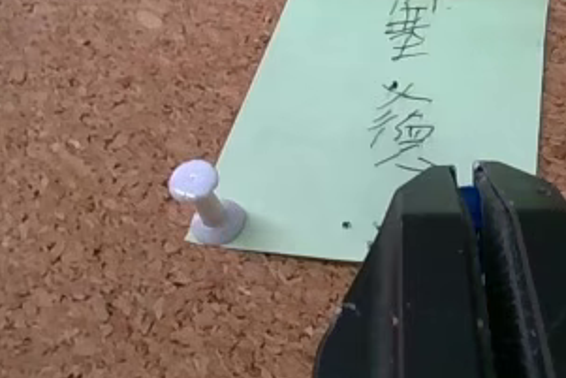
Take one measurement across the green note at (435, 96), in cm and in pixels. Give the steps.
True size ≈ 5.1 cm
Opposite edges: (254, 80), (539, 106)
Size in the image = sqrt((539 - 254)^2 + (106 - 80)^2) = 286 px
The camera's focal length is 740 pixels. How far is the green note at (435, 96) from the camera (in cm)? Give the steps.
Distance = focal length * true size / size in the image = 740 * 5.1 / 286 = 13.2 cm
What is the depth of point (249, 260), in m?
0.108
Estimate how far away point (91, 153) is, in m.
0.120
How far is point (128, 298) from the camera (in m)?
0.103
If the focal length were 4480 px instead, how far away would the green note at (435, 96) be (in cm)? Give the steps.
Distance = focal length * true size / size in the image = 4480 * 5.1 / 286 = 79.9 cm
